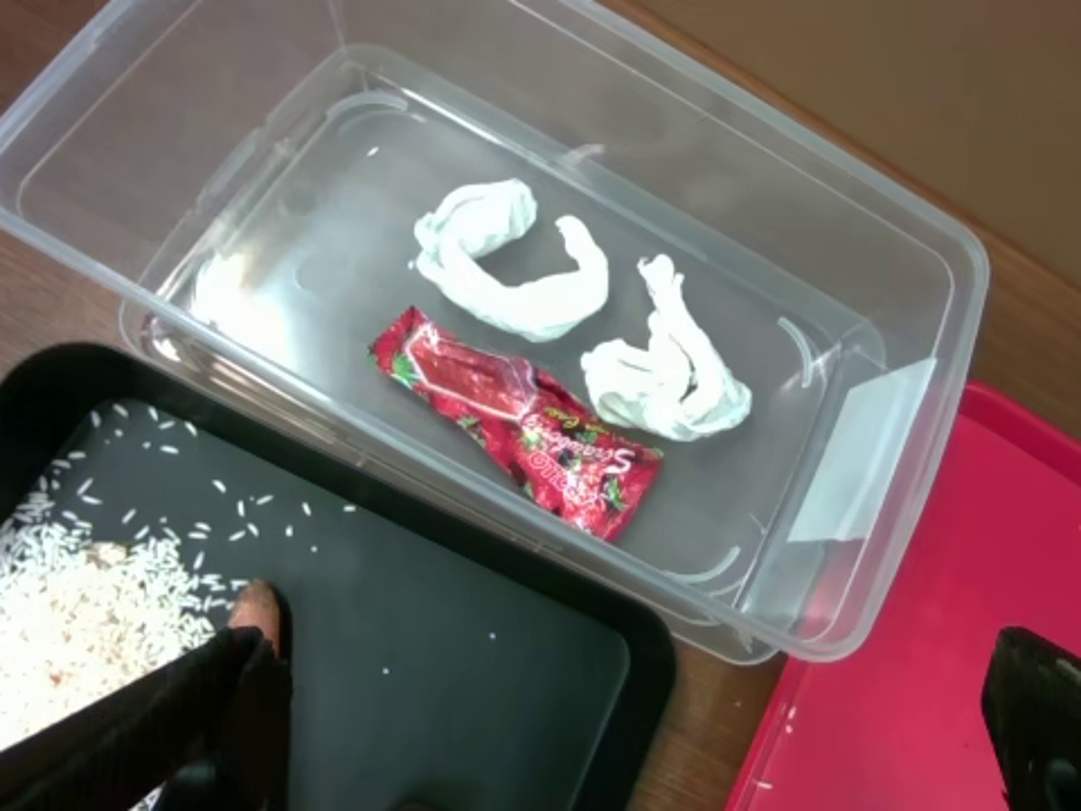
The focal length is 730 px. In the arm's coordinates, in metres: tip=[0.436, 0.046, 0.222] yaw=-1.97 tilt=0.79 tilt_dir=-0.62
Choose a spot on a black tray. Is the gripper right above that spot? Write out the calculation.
Black tray: pixel (487, 667)
Where the gripper would land: (510, 648)
Gap right in the picture ≈ -0.009 m
Gap up in the picture ≈ -0.008 m
Picture right, in the arm's axes = (cos(yaw), sin(yaw)) = (cos(-1.97), sin(-1.97)) = (-0.389, -0.921)
Picture up, in the arm's axes = (-sin(yaw), cos(yaw)) = (0.921, -0.389)
Move = gap right * picture right + gap up * picture up = -0.009 * (-0.389, -0.921) + (-0.008) * (0.921, -0.389) = (-0.004, 0.011) m
Goal = tip + move = (0.436, 0.046) + (-0.004, 0.011) = (0.432, 0.057) m
Distance to move = sqrt((-0.004)^2 + 0.011^2) = 0.012 m
Lined up (within 0.02 m)? 0.012 < 0.02, so yes
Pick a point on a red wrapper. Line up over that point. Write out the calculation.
Red wrapper: pixel (586, 471)
Where the gripper would land: (510, 648)
Gap right in the picture ≈ 0.027 m
Gap up in the picture ≈ 0.074 m
Picture right, in the arm's axes = (cos(yaw), sin(yaw)) = (cos(-1.97), sin(-1.97)) = (-0.389, -0.921)
Picture up, in the arm's axes = (-sin(yaw), cos(yaw)) = (0.921, -0.389)
Move = gap right * picture right + gap up * picture up = 0.027 * (-0.389, -0.921) + 0.074 * (0.921, -0.389) = (0.058, -0.054) m
Goal = tip + move = (0.436, 0.046) + (0.058, -0.054) = (0.494, -0.008) m
Distance to move = sqrt(0.058^2 + (-0.054)^2) = 0.079 m
Lined up before the move (within 0.02 m)? 0.079 >= 0.02, so no
